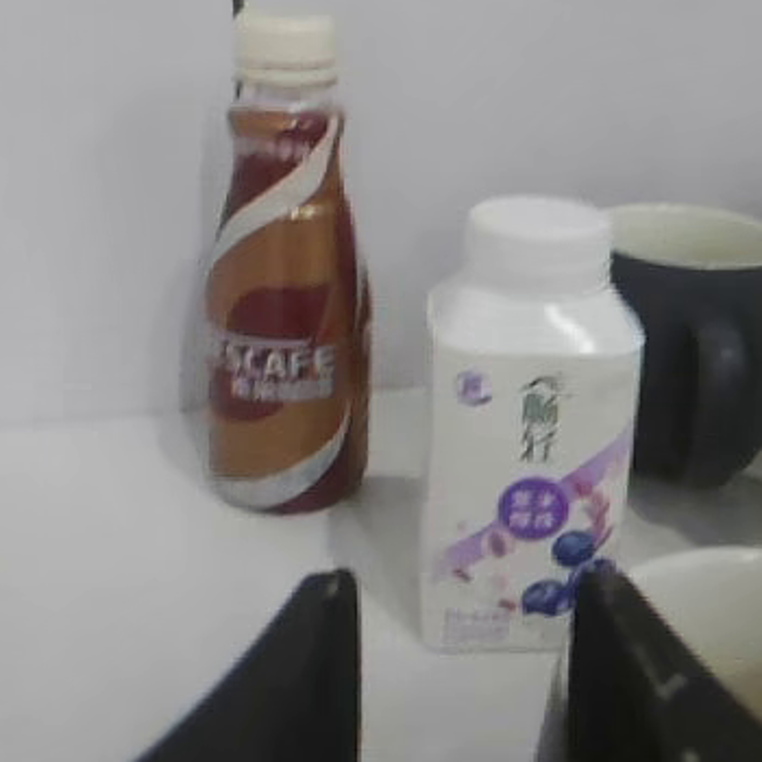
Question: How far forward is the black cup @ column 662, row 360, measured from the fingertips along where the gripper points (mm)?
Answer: 244 mm

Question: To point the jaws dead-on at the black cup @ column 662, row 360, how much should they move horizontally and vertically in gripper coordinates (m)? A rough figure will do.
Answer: right by 0.07 m and down by 0.06 m

